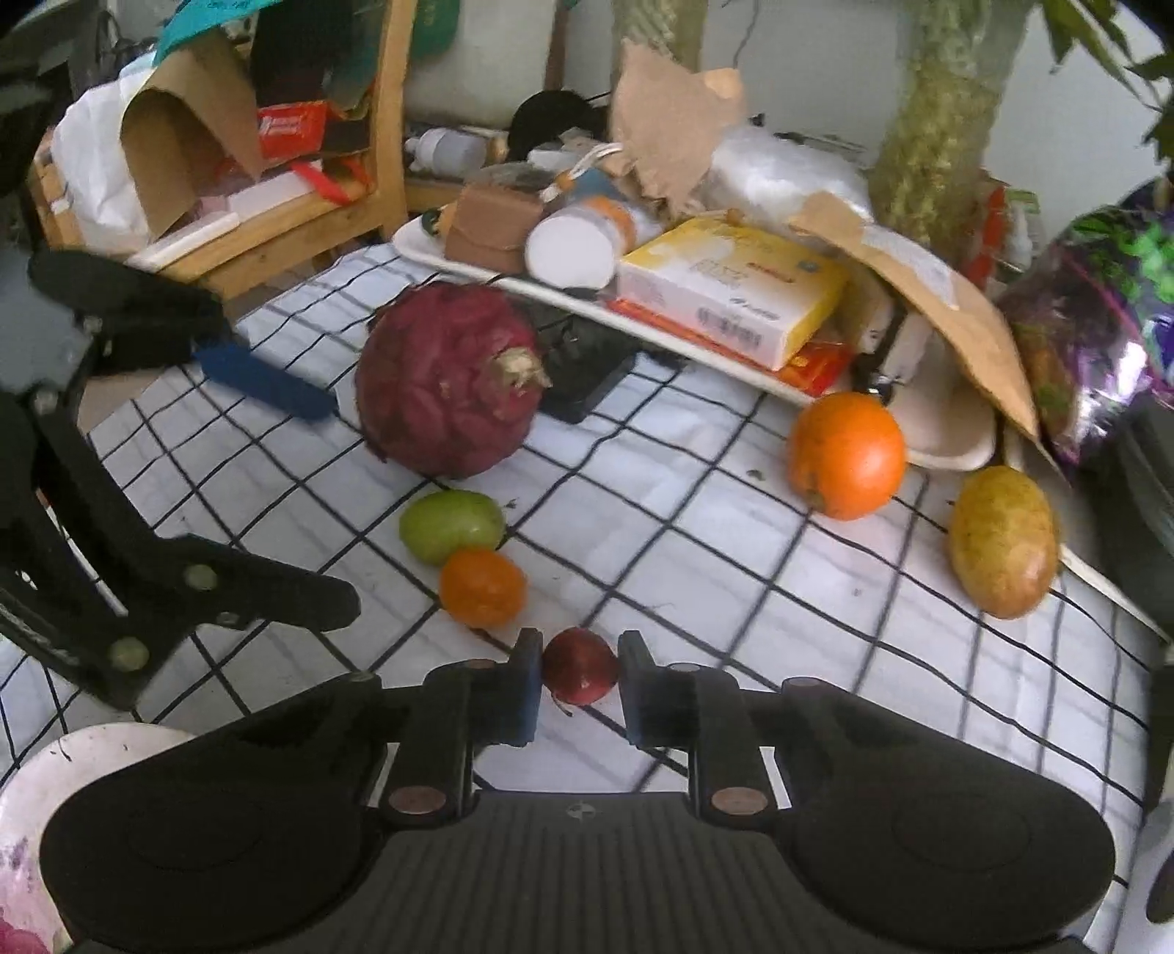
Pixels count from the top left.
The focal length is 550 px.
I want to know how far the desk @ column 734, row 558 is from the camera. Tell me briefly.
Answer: Looks like 8.1 in.
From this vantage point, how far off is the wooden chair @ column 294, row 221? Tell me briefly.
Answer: About 22.9 in.
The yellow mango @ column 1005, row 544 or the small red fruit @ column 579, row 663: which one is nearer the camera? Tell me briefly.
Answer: The small red fruit, by the look of it.
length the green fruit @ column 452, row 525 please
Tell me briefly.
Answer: Best guess, 1.5 in.
